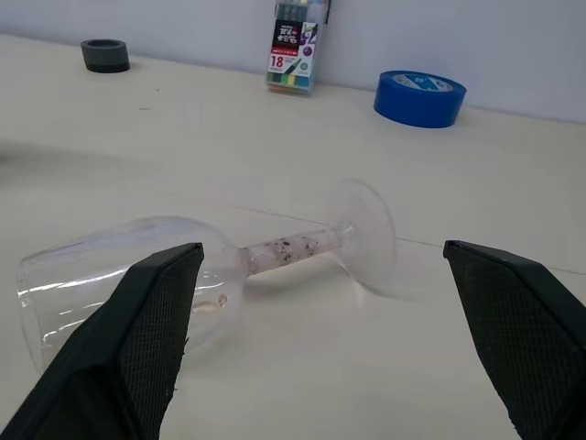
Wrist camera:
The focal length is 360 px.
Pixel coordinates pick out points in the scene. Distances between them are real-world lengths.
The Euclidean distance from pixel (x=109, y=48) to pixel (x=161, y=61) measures 0.10m.
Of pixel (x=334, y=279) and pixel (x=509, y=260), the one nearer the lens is pixel (x=509, y=260).
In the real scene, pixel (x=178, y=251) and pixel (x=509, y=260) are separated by 0.08m, point to point.
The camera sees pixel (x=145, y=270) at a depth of 0.08m.
